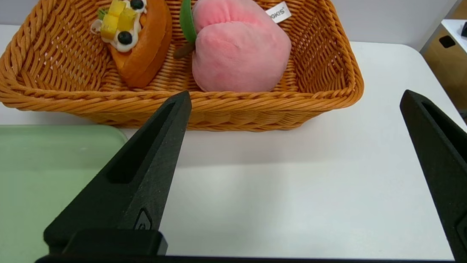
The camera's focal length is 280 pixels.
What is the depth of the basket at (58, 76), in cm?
23.7
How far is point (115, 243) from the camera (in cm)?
6.0
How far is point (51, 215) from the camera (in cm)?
22.6
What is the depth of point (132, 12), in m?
0.27
